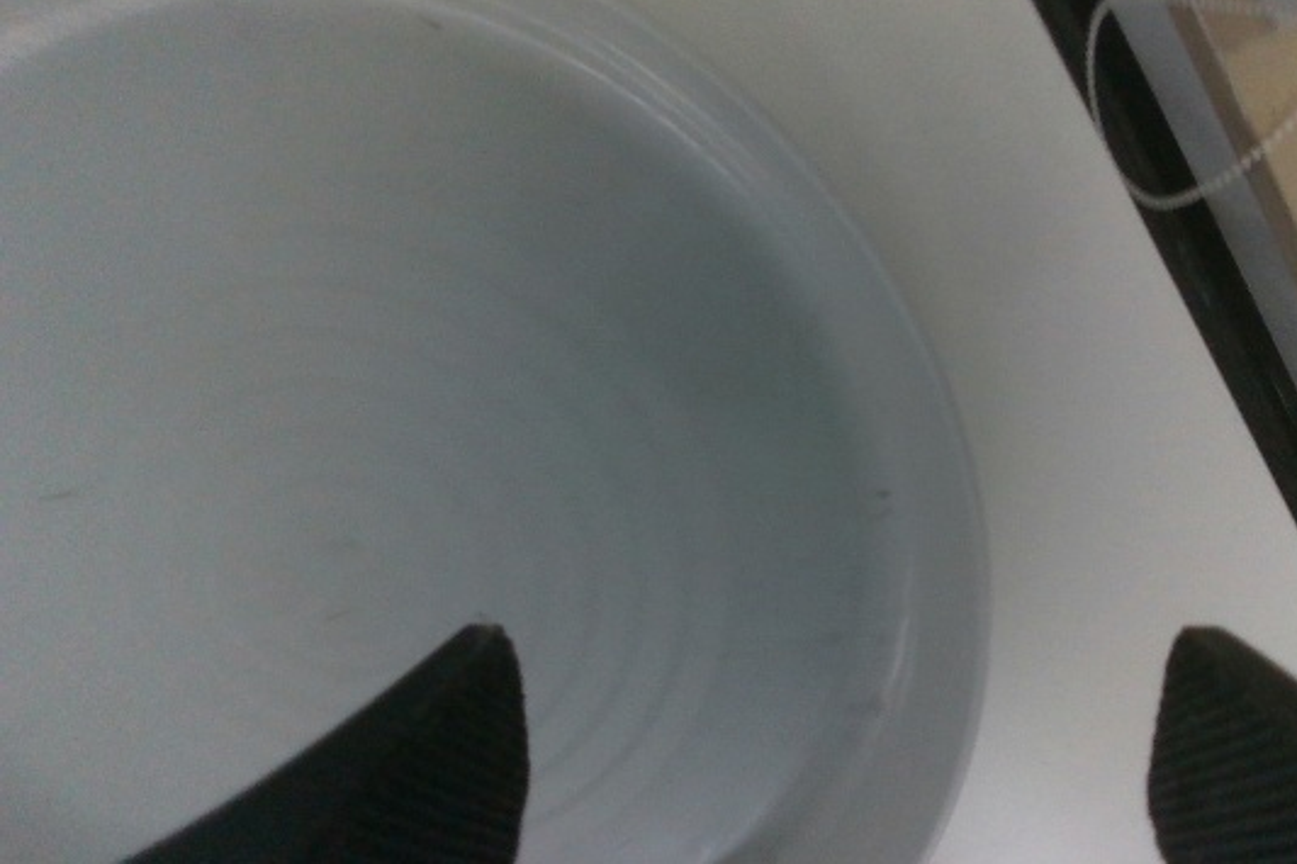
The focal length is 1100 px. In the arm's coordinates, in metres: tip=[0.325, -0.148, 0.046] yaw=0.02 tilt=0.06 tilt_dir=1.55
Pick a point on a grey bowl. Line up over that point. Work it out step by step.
Grey bowl: pixel (490, 427)
Going straight down, the gripper lands at: (814, 533)
Gap right in the picture ≈ -0.049 m
Gap up in the picture ≈ 0.017 m
Picture right, in the arm's axes = (cos(yaw), sin(yaw)) = (cos(0.02), sin(0.02)) = (1.000, 0.020)
Picture up, in the arm's axes = (-sin(yaw), cos(yaw)) = (-0.020, 1.000)
Move = gap right * picture right + gap up * picture up = -0.049 * (1.000, 0.020) + 0.017 * (-0.020, 1.000) = (-0.049, 0.016) m
New position = tip + move = (0.325, -0.148) + (-0.049, 0.016) = (0.276, -0.132) m
Length of the move = sqrt((-0.049)^2 + 0.016^2) = 0.052 m
Lined up before moving (within 0.02 m)? 0.052 >= 0.02, so no
